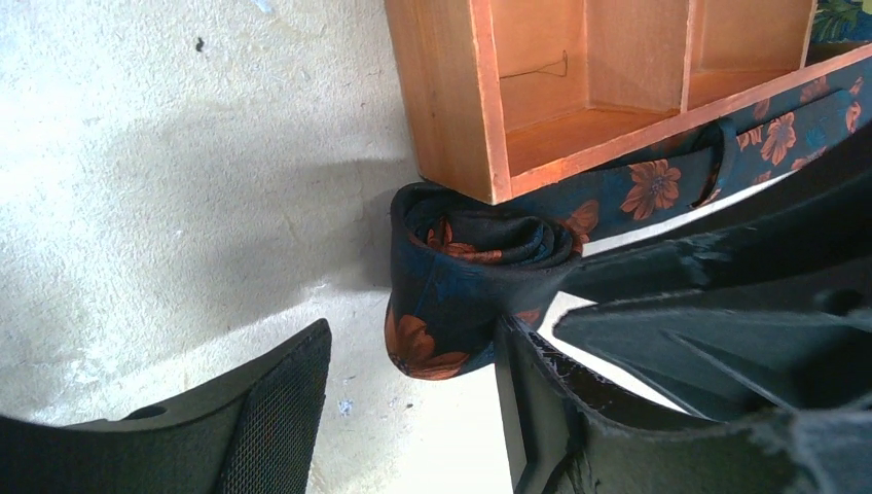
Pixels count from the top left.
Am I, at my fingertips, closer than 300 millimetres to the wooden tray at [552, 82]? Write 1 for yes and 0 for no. 1
